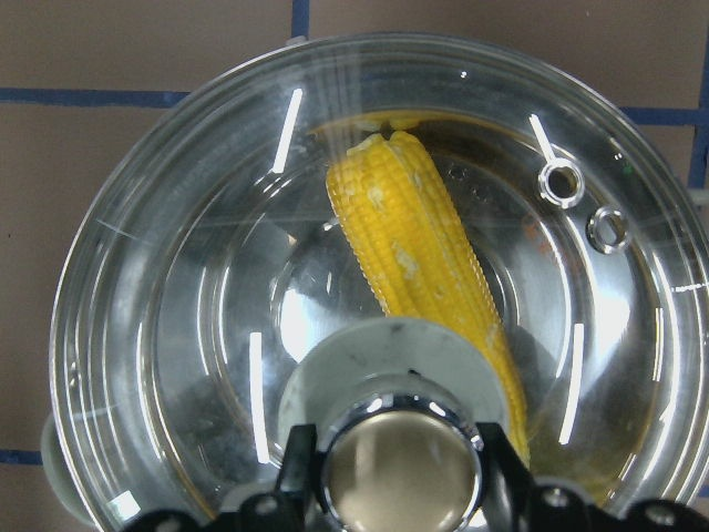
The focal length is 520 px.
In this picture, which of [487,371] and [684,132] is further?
[684,132]

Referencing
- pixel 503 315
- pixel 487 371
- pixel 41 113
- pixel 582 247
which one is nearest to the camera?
pixel 487 371

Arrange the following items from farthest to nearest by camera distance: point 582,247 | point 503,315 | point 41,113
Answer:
point 41,113, point 503,315, point 582,247

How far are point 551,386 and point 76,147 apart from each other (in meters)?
0.308

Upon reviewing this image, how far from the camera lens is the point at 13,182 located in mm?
320

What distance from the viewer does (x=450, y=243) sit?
22.5 cm

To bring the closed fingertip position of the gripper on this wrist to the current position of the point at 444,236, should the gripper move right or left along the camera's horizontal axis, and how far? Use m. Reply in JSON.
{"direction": "right", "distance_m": 0.026}

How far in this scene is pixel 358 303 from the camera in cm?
28.8

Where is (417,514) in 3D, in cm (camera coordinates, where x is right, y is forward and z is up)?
(1.5, 13.2, -6.4)

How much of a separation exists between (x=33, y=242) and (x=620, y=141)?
331mm

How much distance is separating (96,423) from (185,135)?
11.3 centimetres

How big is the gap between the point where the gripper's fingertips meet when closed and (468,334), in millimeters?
81

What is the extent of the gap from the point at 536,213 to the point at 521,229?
1.2 centimetres

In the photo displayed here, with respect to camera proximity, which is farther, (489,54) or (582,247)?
(582,247)

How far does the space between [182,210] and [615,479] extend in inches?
8.13

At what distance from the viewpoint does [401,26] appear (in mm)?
299

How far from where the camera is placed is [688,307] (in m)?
0.192

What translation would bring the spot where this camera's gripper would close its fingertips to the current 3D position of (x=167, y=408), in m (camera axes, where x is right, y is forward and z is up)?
(-0.092, 0.058, -0.003)

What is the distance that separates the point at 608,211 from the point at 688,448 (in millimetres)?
96

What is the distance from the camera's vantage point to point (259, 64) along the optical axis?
0.178 metres

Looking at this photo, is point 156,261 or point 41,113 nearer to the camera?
point 156,261

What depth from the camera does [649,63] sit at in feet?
0.970

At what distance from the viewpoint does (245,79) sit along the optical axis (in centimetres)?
17.8

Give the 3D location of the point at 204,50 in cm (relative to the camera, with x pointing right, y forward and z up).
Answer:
(-9.0, 30.4, 12.7)

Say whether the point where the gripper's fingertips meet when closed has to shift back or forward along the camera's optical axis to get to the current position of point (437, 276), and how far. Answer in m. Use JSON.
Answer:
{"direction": "forward", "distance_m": 0.062}

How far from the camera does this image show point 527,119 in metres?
0.187

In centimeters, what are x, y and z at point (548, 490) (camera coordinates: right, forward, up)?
(4.2, 11.2, -4.9)
